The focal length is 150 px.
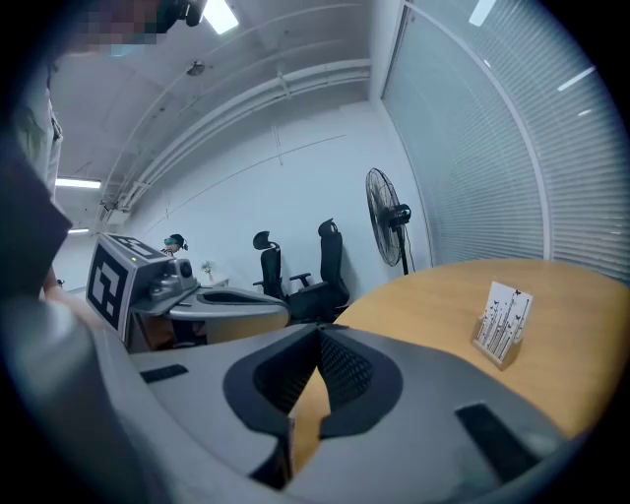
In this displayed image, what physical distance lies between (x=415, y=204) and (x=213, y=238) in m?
2.695

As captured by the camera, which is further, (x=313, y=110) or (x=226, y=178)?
(x=226, y=178)

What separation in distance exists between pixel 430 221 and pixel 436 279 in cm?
99.5

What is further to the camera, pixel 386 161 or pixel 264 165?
pixel 264 165

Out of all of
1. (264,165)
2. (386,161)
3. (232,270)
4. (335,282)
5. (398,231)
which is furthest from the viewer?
(232,270)

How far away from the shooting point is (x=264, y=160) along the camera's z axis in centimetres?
175.2

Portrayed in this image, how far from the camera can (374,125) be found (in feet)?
4.835

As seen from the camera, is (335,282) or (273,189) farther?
(273,189)

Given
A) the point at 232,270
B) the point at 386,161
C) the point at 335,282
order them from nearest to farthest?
1. the point at 335,282
2. the point at 386,161
3. the point at 232,270

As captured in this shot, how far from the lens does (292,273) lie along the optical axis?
1846 millimetres

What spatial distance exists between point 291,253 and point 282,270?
0.852 feet

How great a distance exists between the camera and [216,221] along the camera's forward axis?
1.963m

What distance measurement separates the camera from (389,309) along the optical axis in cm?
43.6

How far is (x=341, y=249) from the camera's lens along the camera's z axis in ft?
4.183

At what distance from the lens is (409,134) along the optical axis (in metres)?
1.065

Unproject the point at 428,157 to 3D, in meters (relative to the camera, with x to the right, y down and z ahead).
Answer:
(0.940, -0.751, 0.942)

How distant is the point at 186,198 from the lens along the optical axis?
2043 mm

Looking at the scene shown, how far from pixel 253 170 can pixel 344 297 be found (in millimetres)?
1922

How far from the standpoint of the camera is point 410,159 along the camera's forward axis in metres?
1.216

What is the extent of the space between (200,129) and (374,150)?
2.262 metres

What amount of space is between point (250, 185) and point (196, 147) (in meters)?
1.110

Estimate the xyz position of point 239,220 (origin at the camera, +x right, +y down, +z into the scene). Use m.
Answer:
(-1.037, -0.391, 1.892)

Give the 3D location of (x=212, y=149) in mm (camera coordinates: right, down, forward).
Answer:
(-1686, -1625, 1871)
